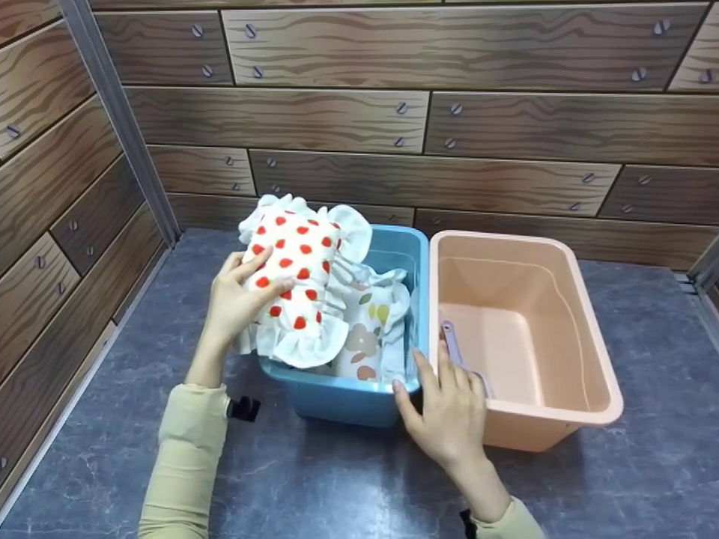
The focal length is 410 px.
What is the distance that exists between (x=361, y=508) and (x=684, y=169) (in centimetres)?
79.1

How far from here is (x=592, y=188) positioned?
808mm

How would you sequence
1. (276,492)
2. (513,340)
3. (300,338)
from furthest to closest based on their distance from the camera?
(513,340) → (276,492) → (300,338)

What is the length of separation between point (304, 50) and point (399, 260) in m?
0.406

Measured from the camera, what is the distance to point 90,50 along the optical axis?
0.671 metres

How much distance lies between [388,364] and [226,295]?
1.086 ft

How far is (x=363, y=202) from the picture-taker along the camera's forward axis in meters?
0.888

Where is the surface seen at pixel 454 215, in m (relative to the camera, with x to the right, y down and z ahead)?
(0.199, -0.116, 0.888)

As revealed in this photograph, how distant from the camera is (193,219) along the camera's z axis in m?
0.978

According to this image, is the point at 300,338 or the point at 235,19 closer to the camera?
the point at 300,338

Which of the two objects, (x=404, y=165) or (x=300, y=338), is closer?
(x=300, y=338)

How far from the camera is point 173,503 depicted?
418 millimetres

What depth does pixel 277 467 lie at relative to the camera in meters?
0.620

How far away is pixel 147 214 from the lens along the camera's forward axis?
91.7cm

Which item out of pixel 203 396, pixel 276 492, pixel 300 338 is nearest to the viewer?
pixel 203 396

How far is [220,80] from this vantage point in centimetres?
71.8

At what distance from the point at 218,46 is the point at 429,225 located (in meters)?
0.543

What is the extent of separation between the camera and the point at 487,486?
1.501 ft

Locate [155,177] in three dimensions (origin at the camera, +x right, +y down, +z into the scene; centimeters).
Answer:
(-46.4, -21.0, 88.3)

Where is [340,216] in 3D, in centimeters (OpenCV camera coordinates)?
(-3.1, -8.1, 62.2)

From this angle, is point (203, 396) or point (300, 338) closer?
point (203, 396)

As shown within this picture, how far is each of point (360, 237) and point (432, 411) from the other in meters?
0.260

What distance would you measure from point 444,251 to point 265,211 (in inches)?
13.18
